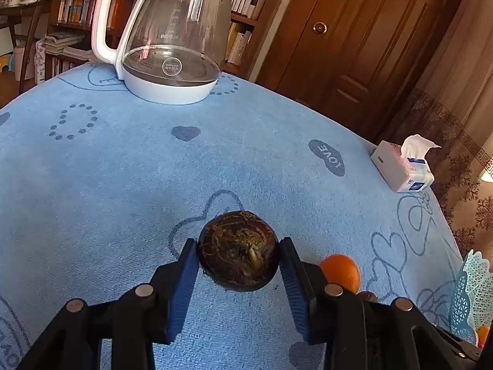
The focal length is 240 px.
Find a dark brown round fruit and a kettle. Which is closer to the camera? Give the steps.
Dark brown round fruit: at (238, 248), depth ~ 10.8 cm
Kettle: at (168, 56), depth ~ 26.3 cm
Depths: 10.8 < 26.3
Closer: dark brown round fruit
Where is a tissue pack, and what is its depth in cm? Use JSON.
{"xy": [403, 173], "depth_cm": 34.0}
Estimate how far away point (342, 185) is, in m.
0.30
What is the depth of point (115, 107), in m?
0.25
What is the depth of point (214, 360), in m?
0.12
